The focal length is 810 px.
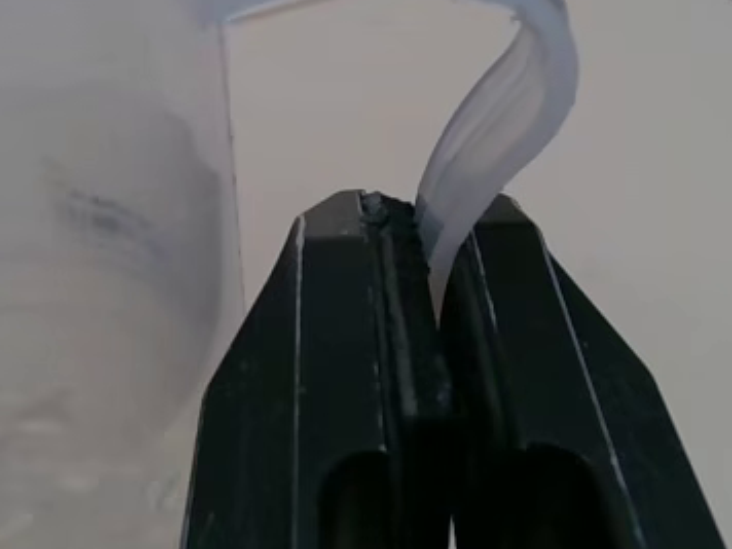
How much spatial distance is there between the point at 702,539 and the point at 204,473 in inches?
1.41

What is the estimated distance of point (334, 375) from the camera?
0.061 metres

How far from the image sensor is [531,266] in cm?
6.8

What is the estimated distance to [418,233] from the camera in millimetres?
72

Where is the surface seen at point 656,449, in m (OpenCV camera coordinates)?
(0.021, 0.013, 0.061)

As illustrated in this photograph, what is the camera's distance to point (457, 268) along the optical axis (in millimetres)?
69

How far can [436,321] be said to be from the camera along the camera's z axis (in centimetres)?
6.6

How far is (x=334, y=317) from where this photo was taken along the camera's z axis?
6.4 centimetres

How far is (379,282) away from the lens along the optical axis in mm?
67

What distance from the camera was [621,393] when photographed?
62 millimetres

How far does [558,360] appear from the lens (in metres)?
0.063

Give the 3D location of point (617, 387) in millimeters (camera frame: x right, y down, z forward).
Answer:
(19, 9, 63)

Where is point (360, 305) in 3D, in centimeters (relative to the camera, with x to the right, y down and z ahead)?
(-0.1, 0.2, 6.5)
